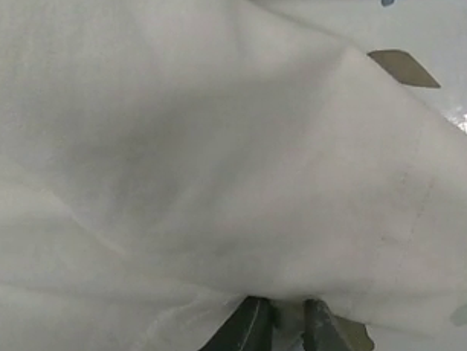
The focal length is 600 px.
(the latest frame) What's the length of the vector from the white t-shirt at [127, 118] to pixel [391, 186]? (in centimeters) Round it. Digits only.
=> 6
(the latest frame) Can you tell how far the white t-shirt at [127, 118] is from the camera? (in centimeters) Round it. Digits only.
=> 12
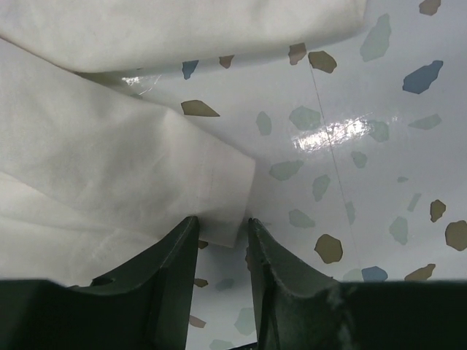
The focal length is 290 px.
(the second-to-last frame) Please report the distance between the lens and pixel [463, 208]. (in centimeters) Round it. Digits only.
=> 14
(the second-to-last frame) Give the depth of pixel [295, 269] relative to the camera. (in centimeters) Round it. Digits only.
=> 14
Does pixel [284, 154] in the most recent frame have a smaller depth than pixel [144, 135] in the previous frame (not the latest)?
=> No
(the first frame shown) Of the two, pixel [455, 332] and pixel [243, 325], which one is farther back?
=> pixel [455, 332]
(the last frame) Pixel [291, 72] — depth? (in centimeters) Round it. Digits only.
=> 13
